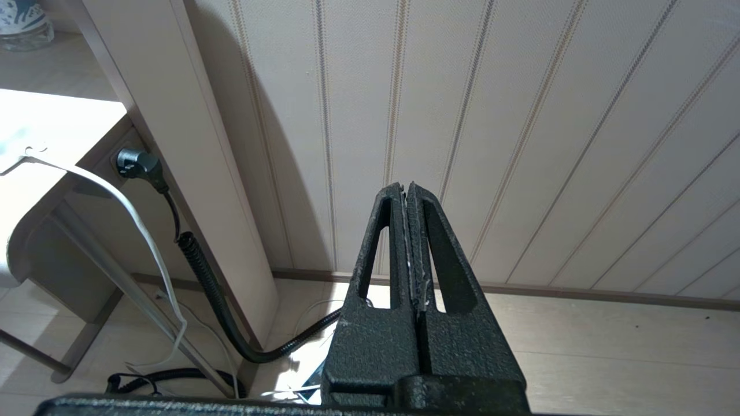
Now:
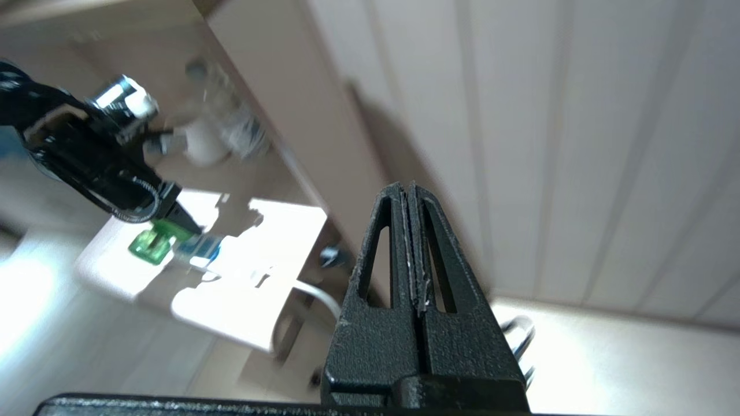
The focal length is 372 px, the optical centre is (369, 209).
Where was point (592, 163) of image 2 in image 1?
[425, 84]
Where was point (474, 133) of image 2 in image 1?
[314, 38]
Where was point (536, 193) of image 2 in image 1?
[375, 123]
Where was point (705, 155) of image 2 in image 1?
[511, 77]
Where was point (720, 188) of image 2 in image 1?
[521, 115]
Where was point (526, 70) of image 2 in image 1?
out of view
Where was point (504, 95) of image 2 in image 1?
out of view
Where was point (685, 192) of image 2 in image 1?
[497, 120]
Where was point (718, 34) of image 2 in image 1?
out of view
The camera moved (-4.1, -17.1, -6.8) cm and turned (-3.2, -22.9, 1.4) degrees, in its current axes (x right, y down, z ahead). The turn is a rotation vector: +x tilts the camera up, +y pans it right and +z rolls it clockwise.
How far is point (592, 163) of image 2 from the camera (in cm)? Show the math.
Match in image 1: (425, 84)
Lens distortion: small
With the camera's turn undone = (425, 84) rotated by (3.2, 22.9, -1.4) degrees = (596, 34)
Parallax in y = 34 − 163 = -129 px
Pixels from centre = 34 − 209 = -175 px
Depth = (focal length × move down − pixels from centre × move ahead) / parallax = (372 × (-17.1) − (-175) × (-6.8)) / (-129) = (-6361.2 − 1190) / (-129) = -7551.2 / (-129) = 58.5 cm
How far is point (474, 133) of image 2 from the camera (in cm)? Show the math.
Match in image 1: (314, 38)
Lens distortion: small
With the camera's turn undone = (314, 38) rotated by (3.2, 22.9, -1.4) degrees = (461, 8)
Parallax in y = 8 − 133 = -125 px
Pixels from centre = 8 − 209 = -201 px
Depth = (focal length × move down − pixels from centre × move ahead) / parallax = (372 × (-17.1) − (-201) × (-6.8)) / (-125) = (-6361.2 − 1366.8) / (-125) = -7728 / (-125) = 61.8 cm
